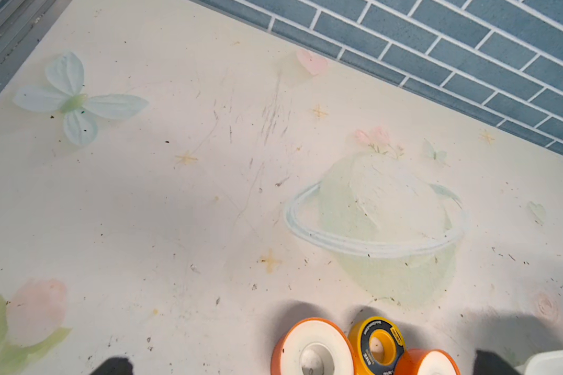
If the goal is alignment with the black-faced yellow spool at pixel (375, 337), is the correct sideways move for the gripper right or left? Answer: Right
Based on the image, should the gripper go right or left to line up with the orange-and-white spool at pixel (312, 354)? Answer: Right
